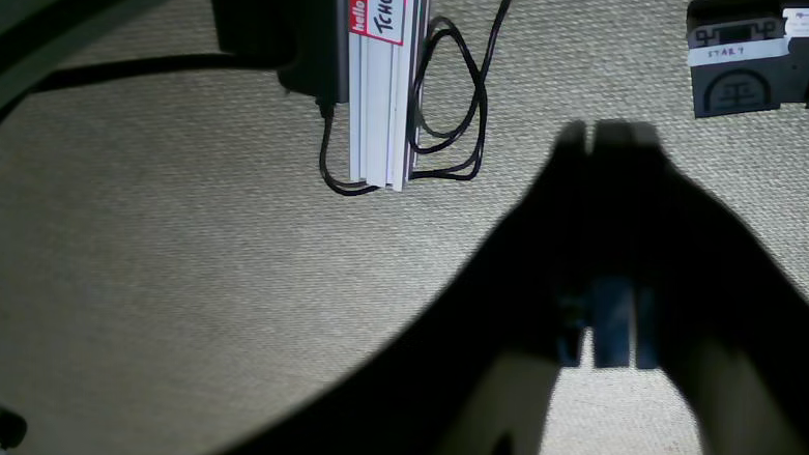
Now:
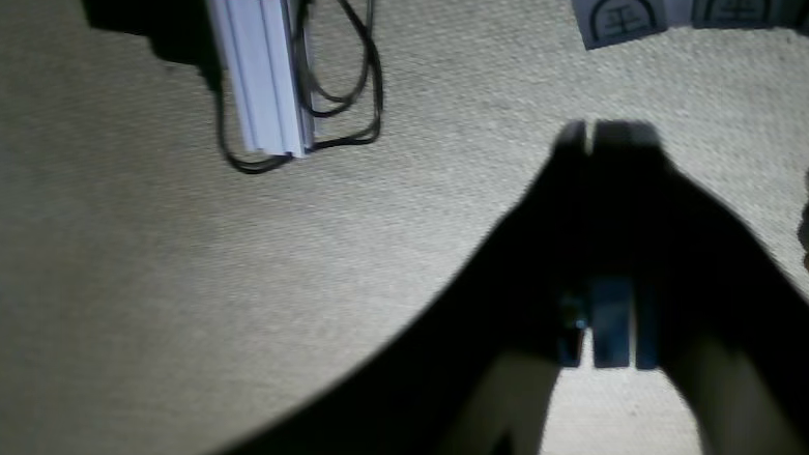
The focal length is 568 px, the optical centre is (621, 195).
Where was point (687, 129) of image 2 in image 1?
[776, 197]
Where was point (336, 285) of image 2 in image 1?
[406, 302]
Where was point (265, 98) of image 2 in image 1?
[377, 133]
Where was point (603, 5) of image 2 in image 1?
[722, 80]
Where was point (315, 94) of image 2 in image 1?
[419, 129]
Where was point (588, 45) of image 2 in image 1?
[698, 113]
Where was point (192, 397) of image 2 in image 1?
[250, 385]
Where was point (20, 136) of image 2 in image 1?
[129, 135]
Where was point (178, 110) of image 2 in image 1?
[287, 129]
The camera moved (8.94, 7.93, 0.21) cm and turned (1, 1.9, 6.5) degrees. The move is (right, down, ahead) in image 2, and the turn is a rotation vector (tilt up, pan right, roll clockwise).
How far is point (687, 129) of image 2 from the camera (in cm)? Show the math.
In image 1: (776, 197)
Lens distortion: small
Without the rotation = (776, 197) rotated by (-1, -1.9, -6.5) degrees = (756, 190)
Shift in x = 756 − 687 = 69 px
Pixels from centre = 756 − 621 = 135 px
Depth = (focal length × move right − pixels from centre × move ahead) ÷ shift = (568 × 8.94 − 135 × 0.21) ÷ 69 = (5077.92 − 28.35) ÷ 69 = 5049.57 ÷ 69 = 73.2 cm
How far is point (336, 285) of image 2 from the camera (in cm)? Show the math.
In image 1: (406, 302)
Lens distortion: small
Without the rotation = (406, 302) rotated by (-1, -1.9, -6.5) degrees = (398, 339)
Shift in x = 398 − 336 = 62 px
Pixels from centre = 398 − 621 = -223 px
Depth = (focal length × move right − pixels from centre × move ahead) ÷ shift = (568 × 8.94 − (-223) × 0.21) ÷ 62 = (5077.92 − (-46.83)) ÷ 62 = 5124.75 ÷ 62 = 82.7 cm
